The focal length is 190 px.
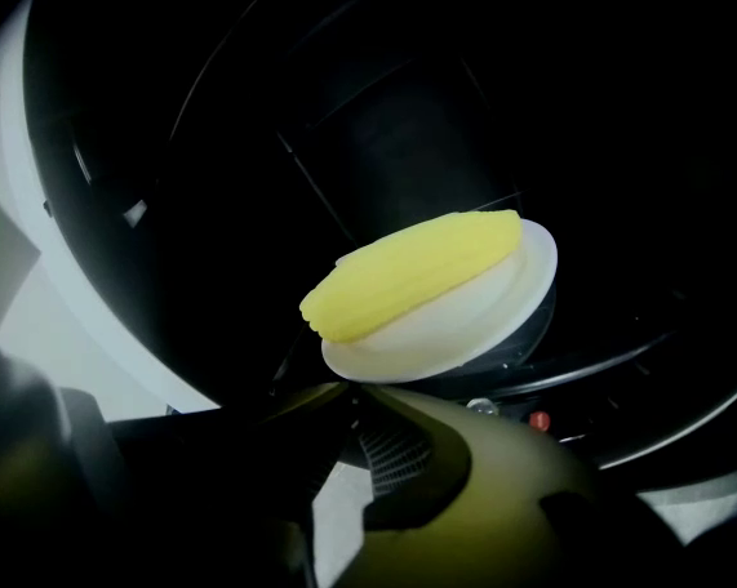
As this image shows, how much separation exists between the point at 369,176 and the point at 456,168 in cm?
11.7

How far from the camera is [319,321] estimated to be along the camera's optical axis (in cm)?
12.2

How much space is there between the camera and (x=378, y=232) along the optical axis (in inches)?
11.85

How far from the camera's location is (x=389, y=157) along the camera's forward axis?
0.748ft

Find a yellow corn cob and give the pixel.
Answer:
[413, 274]

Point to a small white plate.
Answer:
(496, 317)

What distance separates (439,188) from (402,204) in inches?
2.22

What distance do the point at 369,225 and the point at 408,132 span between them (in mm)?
144

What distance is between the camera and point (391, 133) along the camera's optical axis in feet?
0.68

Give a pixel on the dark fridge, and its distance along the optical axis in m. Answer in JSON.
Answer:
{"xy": [372, 116], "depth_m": 0.197}

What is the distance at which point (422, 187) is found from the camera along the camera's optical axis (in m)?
0.24

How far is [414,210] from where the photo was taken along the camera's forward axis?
0.26m

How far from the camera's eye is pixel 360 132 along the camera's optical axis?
213 mm

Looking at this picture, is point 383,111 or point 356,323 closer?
point 356,323

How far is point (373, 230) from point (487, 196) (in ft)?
0.56

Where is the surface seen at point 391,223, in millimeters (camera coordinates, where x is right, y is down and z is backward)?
(36, -107, -286)

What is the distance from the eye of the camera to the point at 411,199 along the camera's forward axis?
256 mm

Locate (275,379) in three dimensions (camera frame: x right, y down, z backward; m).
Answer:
(-0.088, 0.083, -0.167)
